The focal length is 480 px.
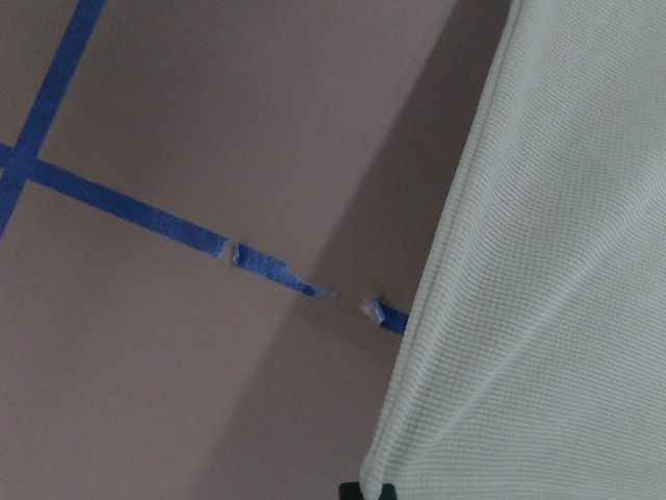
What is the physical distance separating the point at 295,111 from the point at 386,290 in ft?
0.298

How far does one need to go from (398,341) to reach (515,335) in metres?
0.053

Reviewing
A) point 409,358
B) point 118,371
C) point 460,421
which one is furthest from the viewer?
point 118,371

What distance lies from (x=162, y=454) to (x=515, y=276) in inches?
6.80

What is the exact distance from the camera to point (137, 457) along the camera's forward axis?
21.5 centimetres

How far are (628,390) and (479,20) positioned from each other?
0.188 metres

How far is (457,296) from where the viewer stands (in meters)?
0.190

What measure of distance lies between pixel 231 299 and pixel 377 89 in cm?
11.6

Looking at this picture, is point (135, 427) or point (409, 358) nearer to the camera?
point (409, 358)

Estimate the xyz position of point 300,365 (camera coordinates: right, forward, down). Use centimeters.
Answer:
(-1.5, 22.1, 5.1)

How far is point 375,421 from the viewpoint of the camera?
0.743 feet

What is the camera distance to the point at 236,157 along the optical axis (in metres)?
0.215

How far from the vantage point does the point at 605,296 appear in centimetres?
22.4

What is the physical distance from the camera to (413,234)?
0.737 feet

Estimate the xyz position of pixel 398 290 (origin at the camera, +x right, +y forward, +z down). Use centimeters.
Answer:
(3.0, 22.5, 1.7)

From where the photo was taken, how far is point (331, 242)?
0.724 ft

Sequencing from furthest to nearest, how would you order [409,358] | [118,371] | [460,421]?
1. [118,371]
2. [460,421]
3. [409,358]

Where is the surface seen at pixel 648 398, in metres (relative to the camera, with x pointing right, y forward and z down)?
(0.153, 0.233, 0.071)

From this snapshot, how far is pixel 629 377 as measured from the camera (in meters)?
0.229

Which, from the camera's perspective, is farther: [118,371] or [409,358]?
[118,371]

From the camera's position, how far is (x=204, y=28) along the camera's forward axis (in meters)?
0.211

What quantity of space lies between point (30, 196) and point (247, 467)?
0.499 feet
